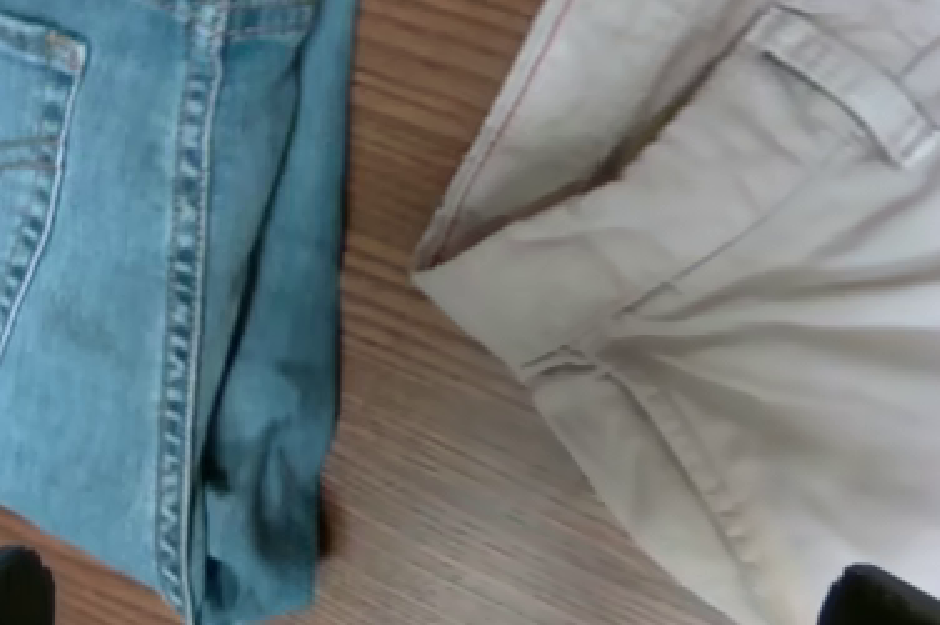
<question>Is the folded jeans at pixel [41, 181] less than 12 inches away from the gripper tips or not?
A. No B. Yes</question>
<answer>B</answer>
